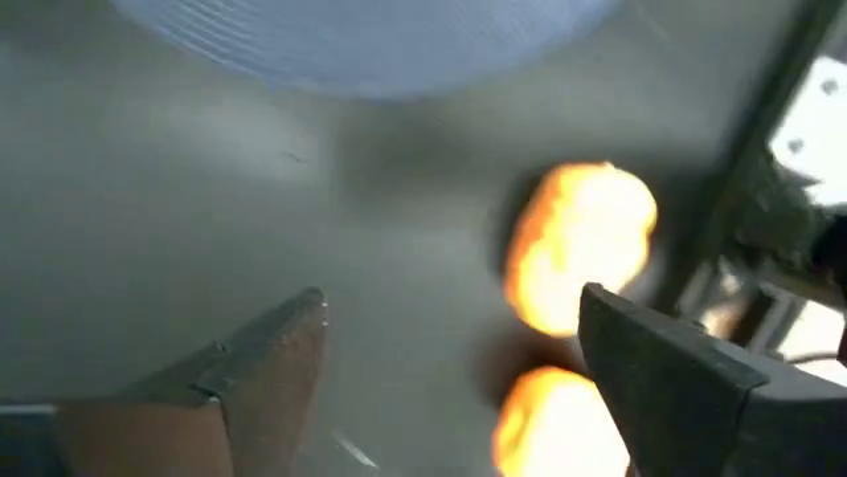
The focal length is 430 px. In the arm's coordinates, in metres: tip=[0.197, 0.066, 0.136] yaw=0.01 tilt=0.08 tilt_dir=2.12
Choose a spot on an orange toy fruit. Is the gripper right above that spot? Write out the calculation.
Orange toy fruit: pixel (586, 224)
Going straight down, the gripper lands at: (449, 194)
Error right in the image ≈ 0.064 m
Error up in the image ≈ -0.004 m
Image right, in the arm's axes = (cos(yaw), sin(yaw)) = (cos(0.01), sin(0.01)) = (1.000, 0.010)
Image up, in the arm's axes = (-sin(yaw), cos(yaw)) = (-0.010, 1.000)
Move = error right * image right + error up * image up = 0.064 * (1.000, 0.010) + (-0.004) * (-0.010, 1.000) = (0.064, -0.003) m
Goal = tip + move = (0.197, 0.066) + (0.064, -0.003) = (0.261, 0.063) m
Distance to move = sqrt(0.064^2 + (-0.003)^2) = 0.064 m
Lined up (within 0.02 m)? 0.064 >= 0.02, so no
